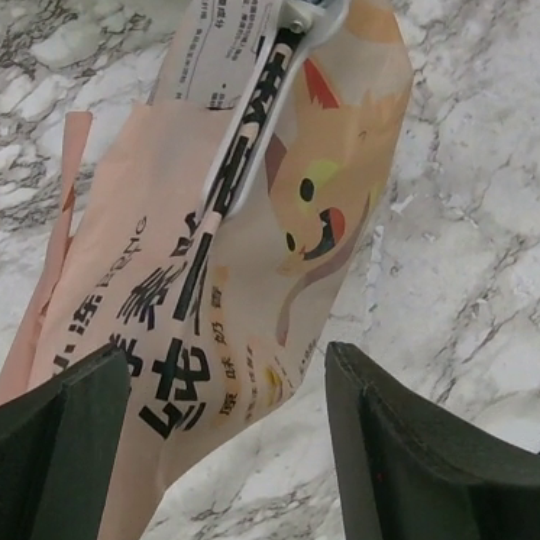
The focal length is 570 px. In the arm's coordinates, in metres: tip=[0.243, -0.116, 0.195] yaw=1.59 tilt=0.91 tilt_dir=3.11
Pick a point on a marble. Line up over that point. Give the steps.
Marble: at (534, 259)
Spot straight below the gripper: (223, 347)
Error right in the picture ≈ 0.195 m
Error up in the picture ≈ 0.039 m
Picture right, in the arm's axes = (cos(yaw), sin(yaw)) = (cos(1.59), sin(1.59)) = (-0.019, 1.000)
Picture up, in the arm's axes = (-sin(yaw), cos(yaw)) = (-1.000, -0.019)
Move = error right × picture right + error up × picture up = 0.195 × (-0.019, 1.000) + 0.039 × (-1.000, -0.019) = (-0.043, 0.194) m
New position = tip + move = (0.243, -0.116) + (-0.043, 0.194) = (0.200, 0.078) m
Length of the move = √((-0.043)² + 0.194²) = 0.199 m
Lined up before the move (within 0.02 m)? 0.199 ≥ 0.02, so no
